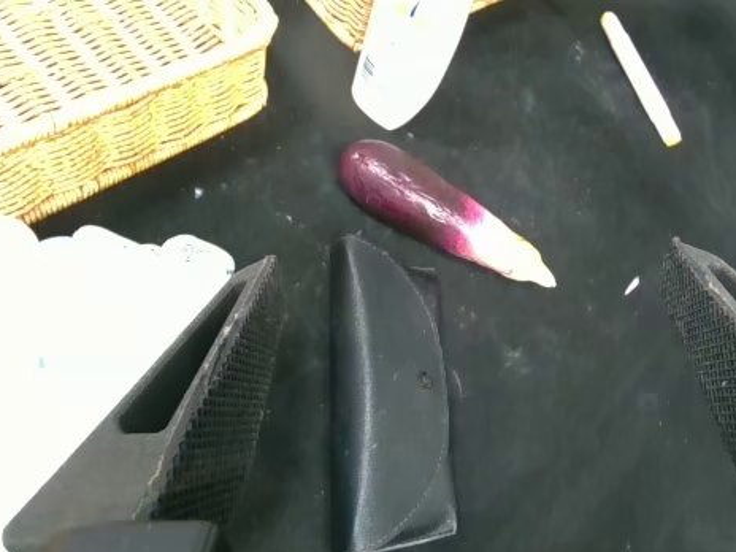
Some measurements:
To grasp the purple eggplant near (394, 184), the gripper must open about 4.2 centimetres.
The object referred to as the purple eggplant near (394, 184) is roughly 17.1 centimetres long.
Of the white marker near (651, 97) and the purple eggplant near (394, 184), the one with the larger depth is the white marker.
